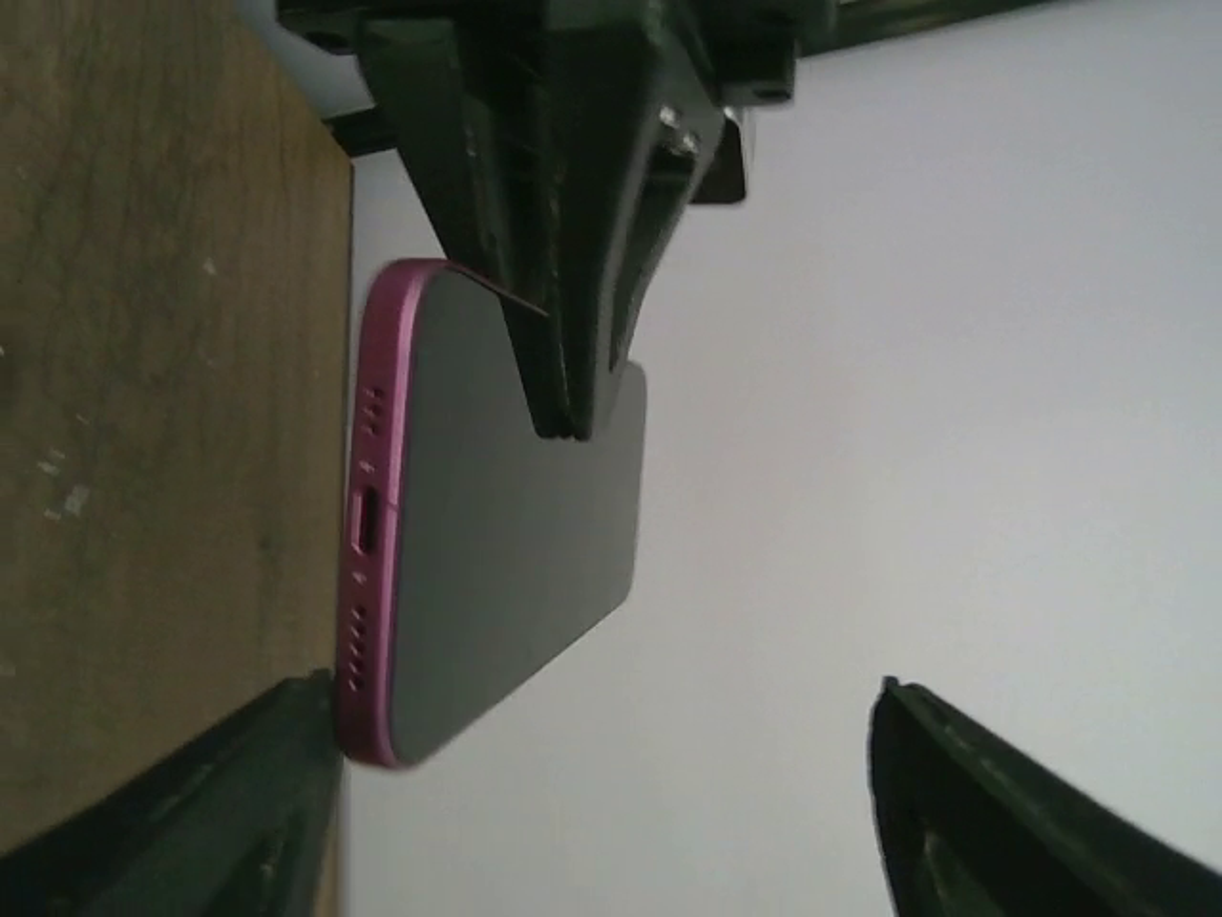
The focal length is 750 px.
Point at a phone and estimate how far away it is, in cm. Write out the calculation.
Location: (489, 533)
Edges: (475, 718), (508, 299)
Span in the image = √((508 − 475)² + (718 − 299)²) = 420 px
Physical span ≈ 7.1 cm
Depth = focal length × physical span ÷ span in the image = 750 × 7.1 ÷ 420 = 12.7 cm
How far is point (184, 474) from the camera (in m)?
0.42
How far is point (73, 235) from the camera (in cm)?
36.8
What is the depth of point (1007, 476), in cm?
53.7
